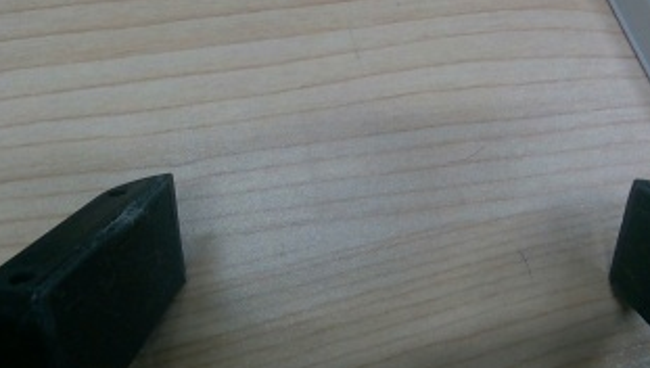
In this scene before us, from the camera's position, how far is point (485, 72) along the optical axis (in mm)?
117

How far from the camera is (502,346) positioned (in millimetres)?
89

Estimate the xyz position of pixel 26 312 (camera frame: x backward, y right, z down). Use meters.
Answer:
(-0.057, -0.036, 0.015)

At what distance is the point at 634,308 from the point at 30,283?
0.337 ft

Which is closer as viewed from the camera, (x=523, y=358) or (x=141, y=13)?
(x=523, y=358)

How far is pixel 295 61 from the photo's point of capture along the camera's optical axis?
0.399ft

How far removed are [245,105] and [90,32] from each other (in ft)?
0.169

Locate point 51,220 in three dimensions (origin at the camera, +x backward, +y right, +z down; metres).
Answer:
(-0.106, -0.061, 0.008)

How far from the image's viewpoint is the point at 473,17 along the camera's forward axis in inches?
4.93

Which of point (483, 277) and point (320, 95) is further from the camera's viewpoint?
point (320, 95)

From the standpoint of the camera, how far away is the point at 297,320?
0.307 ft

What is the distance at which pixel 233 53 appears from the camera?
0.406 feet

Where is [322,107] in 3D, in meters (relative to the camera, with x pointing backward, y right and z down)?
(-0.115, 0.000, -0.019)

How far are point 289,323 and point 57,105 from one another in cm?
8.2

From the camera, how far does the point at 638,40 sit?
11.9 cm

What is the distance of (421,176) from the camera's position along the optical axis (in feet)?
0.347

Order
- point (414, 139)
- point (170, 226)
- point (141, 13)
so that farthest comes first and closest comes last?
point (141, 13), point (414, 139), point (170, 226)

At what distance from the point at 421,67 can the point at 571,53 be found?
4.2 centimetres

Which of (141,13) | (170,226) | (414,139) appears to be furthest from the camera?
(141,13)

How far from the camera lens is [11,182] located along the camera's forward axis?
0.111 metres

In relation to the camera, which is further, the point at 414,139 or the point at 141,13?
the point at 141,13

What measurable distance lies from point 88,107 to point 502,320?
0.364ft
